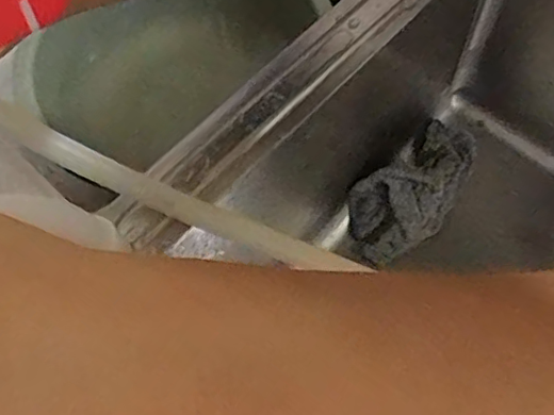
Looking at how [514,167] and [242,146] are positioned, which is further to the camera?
[514,167]

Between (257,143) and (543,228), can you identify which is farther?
(543,228)

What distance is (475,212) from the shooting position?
642mm

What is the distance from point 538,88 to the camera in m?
0.588

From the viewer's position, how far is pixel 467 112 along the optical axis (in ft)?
2.239

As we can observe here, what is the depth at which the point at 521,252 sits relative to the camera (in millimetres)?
626

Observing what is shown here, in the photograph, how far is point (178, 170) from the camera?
387 millimetres

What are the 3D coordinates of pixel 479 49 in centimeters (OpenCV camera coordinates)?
(20.4, -15.9, 59.4)

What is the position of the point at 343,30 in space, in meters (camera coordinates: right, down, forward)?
(0.049, -0.129, 0.431)

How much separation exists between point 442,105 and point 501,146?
79mm

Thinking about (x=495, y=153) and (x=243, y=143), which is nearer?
(x=243, y=143)

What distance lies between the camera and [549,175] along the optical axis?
0.650 m

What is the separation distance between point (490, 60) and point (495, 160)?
0.116 meters

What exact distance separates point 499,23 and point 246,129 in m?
0.312

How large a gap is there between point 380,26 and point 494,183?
0.293m

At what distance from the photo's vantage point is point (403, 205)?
1.949 ft

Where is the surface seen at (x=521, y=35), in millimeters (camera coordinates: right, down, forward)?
(232, -163, 561)

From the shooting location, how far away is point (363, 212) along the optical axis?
620 mm

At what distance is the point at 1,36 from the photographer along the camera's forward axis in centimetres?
12.1

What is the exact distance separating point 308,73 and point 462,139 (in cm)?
28.1

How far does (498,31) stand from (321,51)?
9.49 inches
